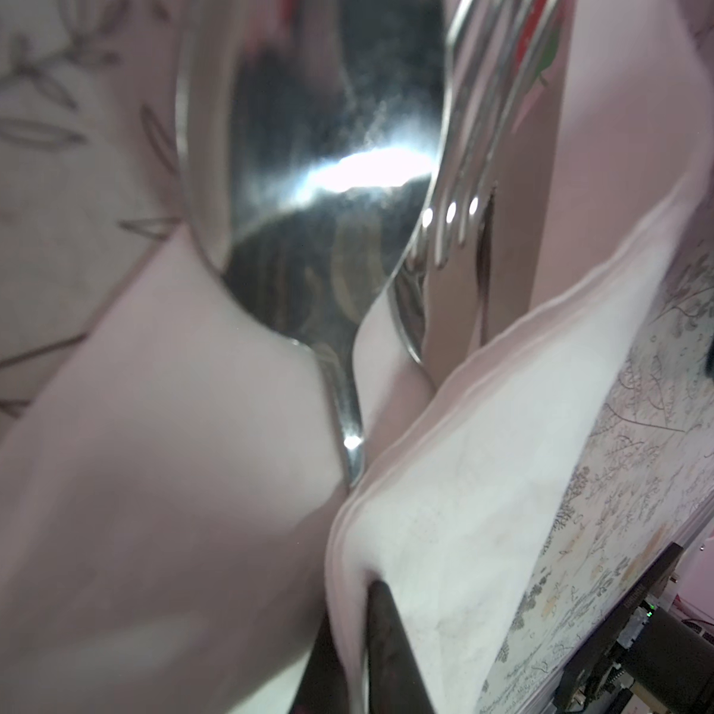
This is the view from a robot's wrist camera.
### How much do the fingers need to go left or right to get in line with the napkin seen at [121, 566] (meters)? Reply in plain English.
With respect to the gripper tips, the lateral displacement of the napkin seen at [121, 566] is 0.036 m to the left.

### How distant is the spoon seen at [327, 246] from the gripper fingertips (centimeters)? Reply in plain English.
The gap from the gripper tips to the spoon seen at [327, 246] is around 7.7 cm.

